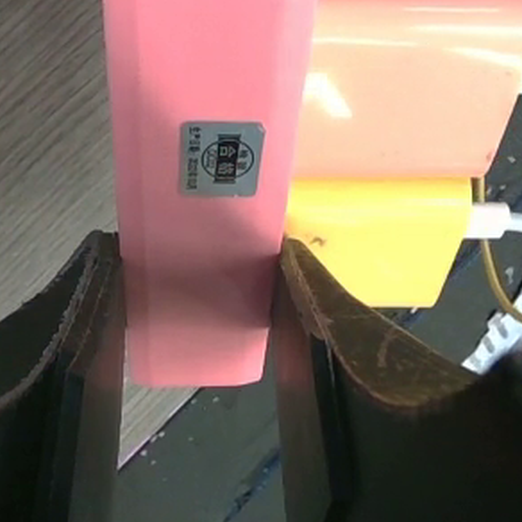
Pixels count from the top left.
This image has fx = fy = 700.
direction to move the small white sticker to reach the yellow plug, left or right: right
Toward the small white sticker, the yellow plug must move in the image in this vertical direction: up.
